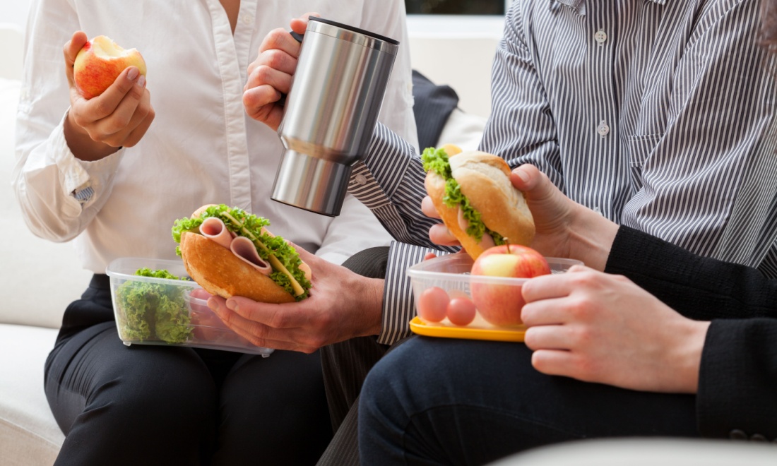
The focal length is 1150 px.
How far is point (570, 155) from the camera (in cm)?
128.2
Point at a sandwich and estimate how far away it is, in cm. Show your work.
Position in the image: (239, 255)
Opposite edges: (174, 224), (309, 288)
Apparent size = √((309 - 174)² + (288 - 224)²) = 149 px
Physical size ≈ 14.8 cm
Distance = focal length × physical size / apparent size = 1150 × 14.8 / 149 = 114.2 cm
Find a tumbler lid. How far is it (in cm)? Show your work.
Position in the image: (352, 35)
Opposite edges: (308, 22), (398, 48)
Apparent size = √((398 - 308)² + (48 - 22)²) = 94 px
Physical size ≈ 9.3 cm
Distance = focal length × physical size / apparent size = 1150 × 9.3 / 94 = 113.8 cm
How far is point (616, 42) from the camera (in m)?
1.26
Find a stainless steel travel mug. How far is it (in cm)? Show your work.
Position in the image: (330, 113)
Opposite edges: (304, 207), (354, 27)
Apparent size = √((354 - 304)² + (207 - 27)²) = 187 px
Physical size ≈ 18.8 cm
Distance = focal length × physical size / apparent size = 1150 × 18.8 / 187 = 115.6 cm
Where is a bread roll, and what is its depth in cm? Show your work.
Position in the image: (227, 272)
Opposite edges: (180, 247), (293, 301)
Apparent size = √((293 - 180)² + (301 - 247)²) = 125 px
Physical size ≈ 12.3 cm
Distance = focal length × physical size / apparent size = 1150 × 12.3 / 125 = 113.2 cm
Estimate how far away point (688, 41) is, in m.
1.19
